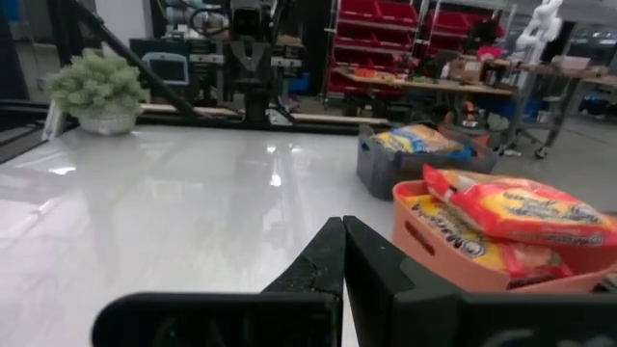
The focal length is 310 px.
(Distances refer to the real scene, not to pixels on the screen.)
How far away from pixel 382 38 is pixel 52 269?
167.33 inches

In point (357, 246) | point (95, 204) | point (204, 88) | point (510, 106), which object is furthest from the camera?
point (510, 106)

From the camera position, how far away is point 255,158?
55.7cm

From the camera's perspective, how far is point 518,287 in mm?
254

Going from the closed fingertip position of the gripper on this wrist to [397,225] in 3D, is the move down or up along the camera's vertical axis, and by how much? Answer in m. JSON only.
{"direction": "down", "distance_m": 0.031}

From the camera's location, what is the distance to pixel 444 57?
3.451 metres

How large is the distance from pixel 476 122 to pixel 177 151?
271.6 cm

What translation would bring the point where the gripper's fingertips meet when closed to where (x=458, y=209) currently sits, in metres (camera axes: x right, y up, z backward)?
(0.125, -0.013, -0.175)

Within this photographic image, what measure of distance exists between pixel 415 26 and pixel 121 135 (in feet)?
13.511

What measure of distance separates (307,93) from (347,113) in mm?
1328

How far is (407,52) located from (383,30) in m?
0.416

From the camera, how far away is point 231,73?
1.540 feet

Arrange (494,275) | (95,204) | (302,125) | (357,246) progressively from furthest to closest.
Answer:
(302,125)
(95,204)
(494,275)
(357,246)

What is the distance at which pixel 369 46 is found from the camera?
3870 mm

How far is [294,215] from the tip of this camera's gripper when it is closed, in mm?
299

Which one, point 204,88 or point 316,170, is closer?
point 316,170

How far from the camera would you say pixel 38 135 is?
1.810 ft

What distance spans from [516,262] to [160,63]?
2.693 m

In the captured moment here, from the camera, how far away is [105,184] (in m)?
0.421

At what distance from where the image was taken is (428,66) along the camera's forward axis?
326.3 centimetres

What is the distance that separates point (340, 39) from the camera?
383.6 centimetres

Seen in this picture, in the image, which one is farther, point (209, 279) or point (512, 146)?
point (512, 146)

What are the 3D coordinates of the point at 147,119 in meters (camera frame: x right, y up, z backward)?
(-0.350, 0.120, -0.662)

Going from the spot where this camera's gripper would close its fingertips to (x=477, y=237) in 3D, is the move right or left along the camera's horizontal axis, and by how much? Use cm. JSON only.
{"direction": "right", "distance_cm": 13.5}

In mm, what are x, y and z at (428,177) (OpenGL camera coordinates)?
(126, -3, -329)

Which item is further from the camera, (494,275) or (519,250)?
(519,250)

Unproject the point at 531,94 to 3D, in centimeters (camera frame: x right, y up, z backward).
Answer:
(224.7, 81.4, -312.3)
